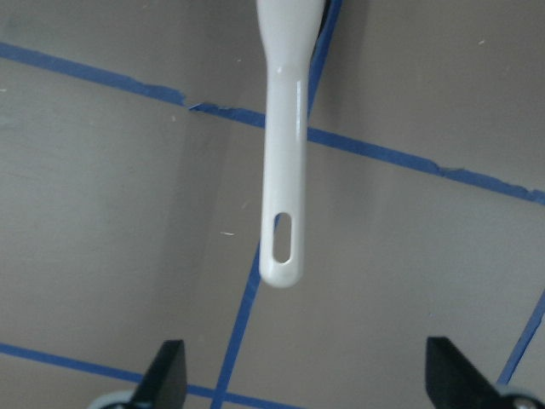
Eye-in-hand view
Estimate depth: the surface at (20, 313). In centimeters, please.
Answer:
32.5 centimeters from the camera.
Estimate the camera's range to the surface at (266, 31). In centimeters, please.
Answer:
It's roughly 21.5 centimeters from the lens.
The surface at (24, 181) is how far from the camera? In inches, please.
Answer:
Roughly 11.6 inches.
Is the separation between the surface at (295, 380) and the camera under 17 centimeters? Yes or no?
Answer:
no
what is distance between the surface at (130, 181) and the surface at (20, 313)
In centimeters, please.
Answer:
About 15.3 centimeters.
